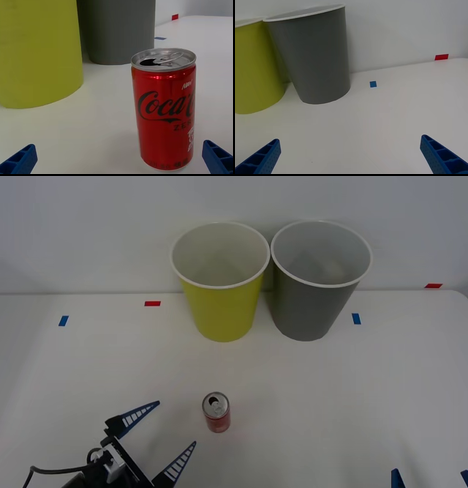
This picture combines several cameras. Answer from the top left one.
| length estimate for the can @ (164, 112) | 11cm |
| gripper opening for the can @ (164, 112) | 5cm |
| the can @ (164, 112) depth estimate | 17cm |
